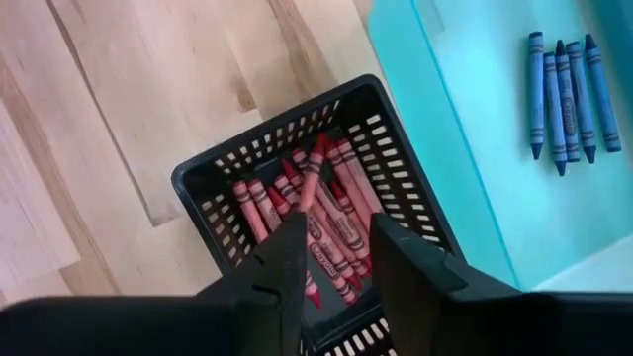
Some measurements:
[request] To correct an aim that landed on the red crayon at x=350, y=159 when the blue crayon at x=591, y=50 was the target, which way in the image should it move, left or right?
1. right 2. left
[reply] 1.
[request] Annotating this image, I draw a line starting at the blue crayon at x=591, y=50 and ending at the gripper. Does it head left or right?
1. right 2. left
[reply] 2.
